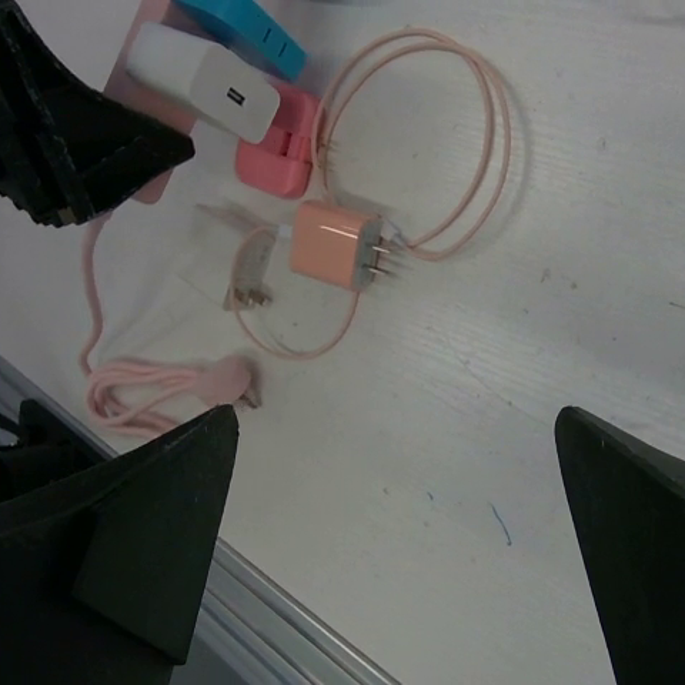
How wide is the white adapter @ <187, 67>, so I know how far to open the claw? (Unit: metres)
0.031 metres
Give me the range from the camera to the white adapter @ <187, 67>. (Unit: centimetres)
26.1 centimetres
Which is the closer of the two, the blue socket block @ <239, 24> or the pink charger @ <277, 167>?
the blue socket block
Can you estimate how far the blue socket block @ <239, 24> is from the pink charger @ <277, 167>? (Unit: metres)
0.089 metres
